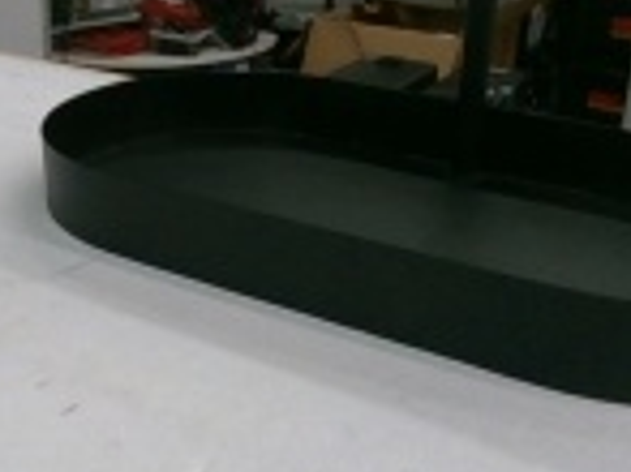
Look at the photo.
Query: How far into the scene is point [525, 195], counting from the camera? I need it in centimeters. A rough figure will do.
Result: 39 cm
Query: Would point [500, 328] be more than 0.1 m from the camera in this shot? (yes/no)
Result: Yes
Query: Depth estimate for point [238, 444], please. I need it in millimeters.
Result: 224 mm
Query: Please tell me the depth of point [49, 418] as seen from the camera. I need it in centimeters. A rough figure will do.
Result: 23 cm
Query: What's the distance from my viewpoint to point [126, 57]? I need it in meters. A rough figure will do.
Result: 2.91 m
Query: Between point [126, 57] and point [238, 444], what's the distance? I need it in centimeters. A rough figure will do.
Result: 282 cm
